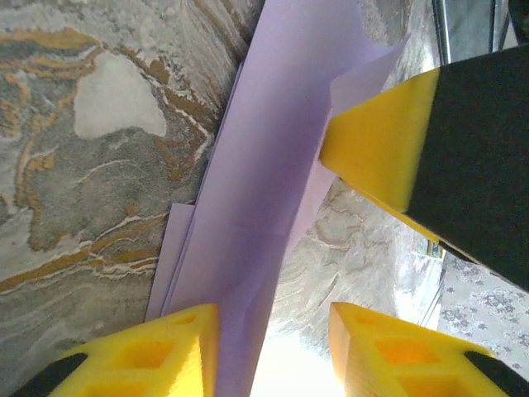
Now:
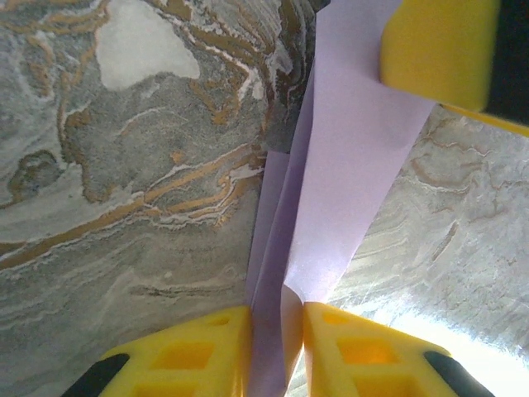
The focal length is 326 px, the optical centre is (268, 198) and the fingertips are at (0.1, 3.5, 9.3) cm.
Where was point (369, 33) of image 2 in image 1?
[306, 117]
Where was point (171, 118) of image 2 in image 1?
[133, 171]
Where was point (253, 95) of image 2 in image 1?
[207, 157]
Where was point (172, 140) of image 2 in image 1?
[129, 191]
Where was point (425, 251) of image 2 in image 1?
[314, 298]
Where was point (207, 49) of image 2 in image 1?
[177, 111]
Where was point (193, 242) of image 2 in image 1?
[129, 292]
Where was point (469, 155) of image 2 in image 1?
[353, 220]
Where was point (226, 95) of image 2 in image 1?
[185, 154]
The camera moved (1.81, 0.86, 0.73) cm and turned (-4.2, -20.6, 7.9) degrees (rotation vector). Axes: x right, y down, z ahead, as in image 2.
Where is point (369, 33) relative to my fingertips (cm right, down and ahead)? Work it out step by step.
In image 1: (306, 117)
Lens distortion: small
Corrected for the turn = (306, 117) rotated by (4.2, 20.6, -7.9) degrees = (422, 66)
Parallax in x = 422 - 369 = 53 px
Pixels from centre = 422 - 268 = 154 px
Depth = (focal length * move right - pixels from centre * move ahead) / parallax = (326 * 1.81 - 154 * 0.73) / 53 = (590.06 - 112.42) / 53 = 477.64 / 53 = 9.0 cm
Right of the camera = (x - centre x) * depth / focal length = (369 - 268) * 9.0 / 326 = 2.8 cm
Down from the camera = (y - centre y) * depth / focal length = (33 - 198) * 9.0 / 326 = -4.6 cm
Offset = (right, down, depth) - fingertips = (2.8, -4.6, 9.0) - (0.1, 3.5, 9.3) = (2.7, -8.1, -0.3) cm
Between the fingers? no
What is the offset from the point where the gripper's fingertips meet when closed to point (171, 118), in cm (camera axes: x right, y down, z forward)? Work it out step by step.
In image 1: (133, 171)
Lens distortion: small
Corrected for the turn = (133, 171) rotated by (4.2, 20.6, -7.9) degrees = (253, 159)
Parallax in x = 253 - 171 = 82 px
Pixels from centre = 253 - 268 = -15 px
Depth = (focal length * move right - pixels from centre * move ahead) / parallax = (326 * 1.81 - (-15) * 0.73) / 82 = (590.06 - (-10.95)) / 82 = 601.01 / 82 = 7.3 cm
Right of the camera = (x - centre x) * depth / focal length = (171 - 268) * 7.3 / 326 = -2.2 cm
Down from the camera = (y - centre y) * depth / focal length = (118 - 198) * 7.3 / 326 = -1.8 cm
Offset = (right, down, depth) - fingertips = (-2.2, -1.8, 7.3) - (0.1, 3.5, 9.3) = (-2.3, -5.3, -2.0) cm
Between the fingers? no
